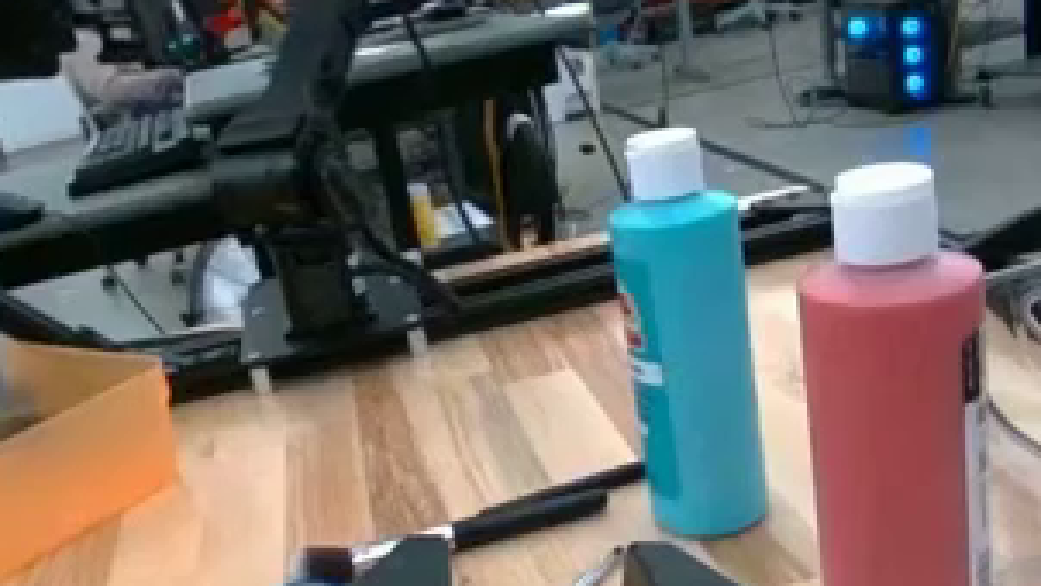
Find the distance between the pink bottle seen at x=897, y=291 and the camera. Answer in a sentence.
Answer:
The camera sees the pink bottle seen at x=897, y=291 at a depth of 29.8 centimetres.
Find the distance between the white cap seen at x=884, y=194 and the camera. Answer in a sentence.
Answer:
The camera sees the white cap seen at x=884, y=194 at a depth of 29.8 centimetres.
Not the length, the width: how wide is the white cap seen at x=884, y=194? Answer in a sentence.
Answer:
From the image, the width of the white cap seen at x=884, y=194 is estimated at 2.6 centimetres.
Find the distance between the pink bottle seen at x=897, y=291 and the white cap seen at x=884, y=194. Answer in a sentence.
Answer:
Taking depth into account, the pink bottle seen at x=897, y=291 and the white cap seen at x=884, y=194 are 2.6 centimetres apart.
